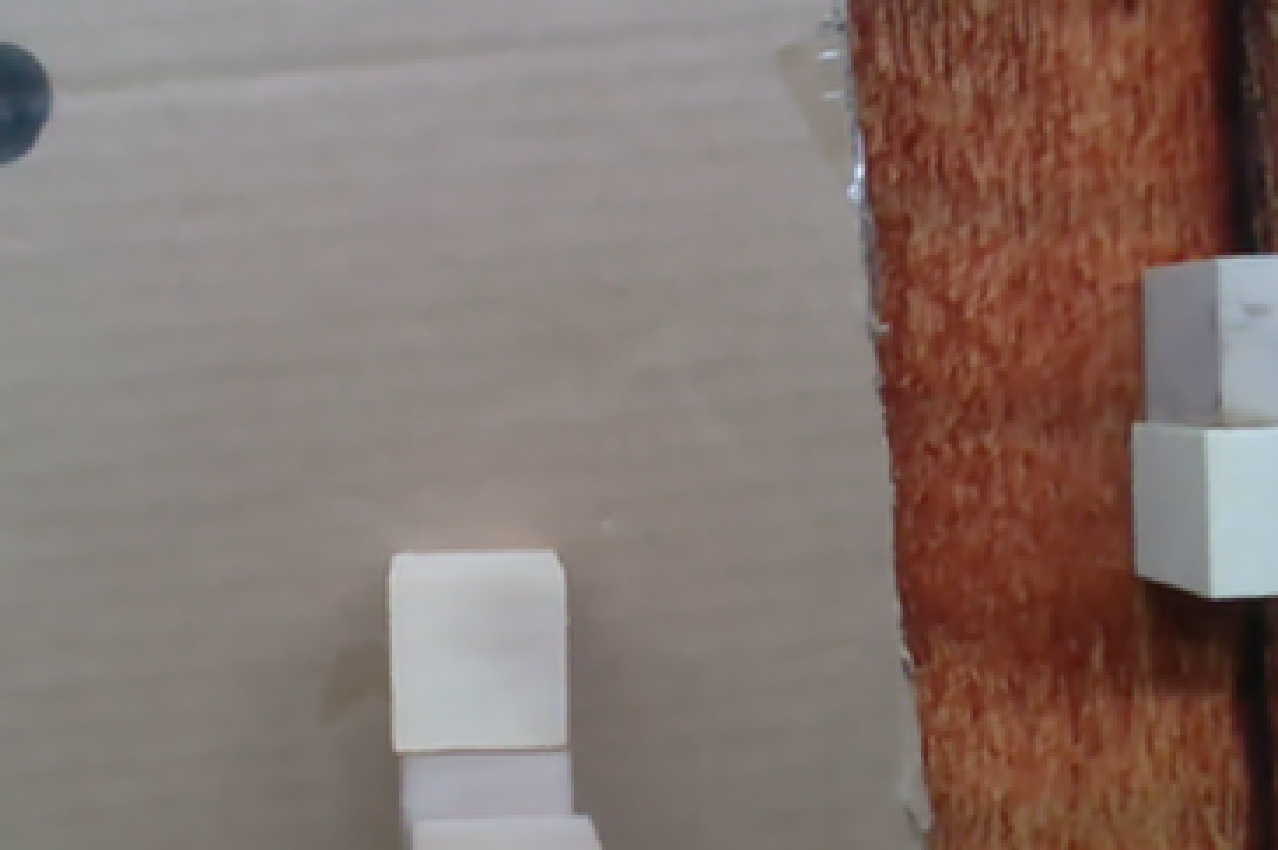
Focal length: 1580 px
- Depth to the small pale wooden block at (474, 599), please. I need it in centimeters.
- 26.2 centimeters
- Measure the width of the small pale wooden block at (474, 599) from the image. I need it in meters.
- 0.029 meters
